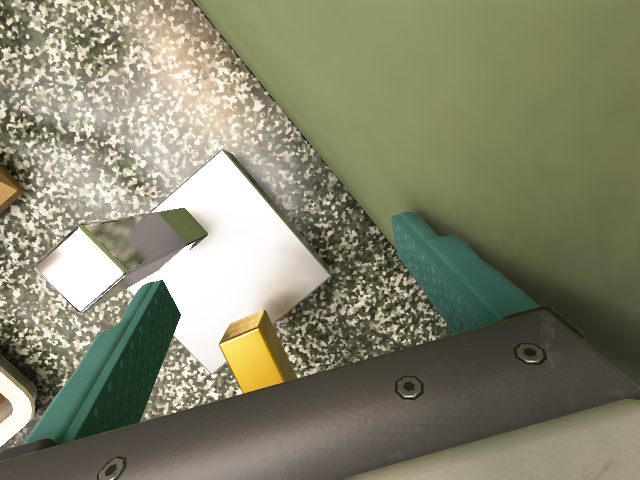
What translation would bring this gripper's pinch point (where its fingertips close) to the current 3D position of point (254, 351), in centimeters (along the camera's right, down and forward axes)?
(-2.7, 6.1, 7.3)

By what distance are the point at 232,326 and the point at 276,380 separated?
4.9cm

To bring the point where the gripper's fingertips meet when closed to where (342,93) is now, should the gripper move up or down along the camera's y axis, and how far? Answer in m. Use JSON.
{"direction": "up", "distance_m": 0.062}

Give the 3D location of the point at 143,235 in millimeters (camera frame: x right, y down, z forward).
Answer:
(-97, -2, 189)

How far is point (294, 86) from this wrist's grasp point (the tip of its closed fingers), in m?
0.098

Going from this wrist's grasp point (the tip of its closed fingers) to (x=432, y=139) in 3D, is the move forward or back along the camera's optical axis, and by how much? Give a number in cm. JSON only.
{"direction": "back", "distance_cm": 6.9}

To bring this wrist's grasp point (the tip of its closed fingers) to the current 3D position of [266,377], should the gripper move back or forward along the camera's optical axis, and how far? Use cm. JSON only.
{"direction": "forward", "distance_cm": 7.6}

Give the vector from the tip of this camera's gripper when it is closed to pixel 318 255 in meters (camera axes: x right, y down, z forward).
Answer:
(0.015, 0.003, 0.167)

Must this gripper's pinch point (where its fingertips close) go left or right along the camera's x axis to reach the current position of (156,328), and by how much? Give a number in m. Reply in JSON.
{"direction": "left", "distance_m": 0.046}

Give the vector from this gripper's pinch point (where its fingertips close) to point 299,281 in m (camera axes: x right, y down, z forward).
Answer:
(-0.002, 0.024, 0.145)

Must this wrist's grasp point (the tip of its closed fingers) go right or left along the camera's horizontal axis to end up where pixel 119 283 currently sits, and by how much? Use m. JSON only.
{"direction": "left", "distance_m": 0.075}

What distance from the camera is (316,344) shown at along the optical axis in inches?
13.49

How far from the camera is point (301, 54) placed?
127 mm

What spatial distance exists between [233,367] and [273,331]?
0.125ft

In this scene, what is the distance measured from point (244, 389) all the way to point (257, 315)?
4.9cm

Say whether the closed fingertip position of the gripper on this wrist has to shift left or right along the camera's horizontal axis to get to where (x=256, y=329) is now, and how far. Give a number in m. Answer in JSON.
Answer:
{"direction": "left", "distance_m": 0.025}

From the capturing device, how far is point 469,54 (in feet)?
0.165

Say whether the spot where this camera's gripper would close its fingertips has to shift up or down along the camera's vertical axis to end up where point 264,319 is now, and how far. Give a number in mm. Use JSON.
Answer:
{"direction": "down", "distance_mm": 44}

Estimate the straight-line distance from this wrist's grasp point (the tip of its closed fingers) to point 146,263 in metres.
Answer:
0.074

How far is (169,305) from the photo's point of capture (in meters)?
0.146
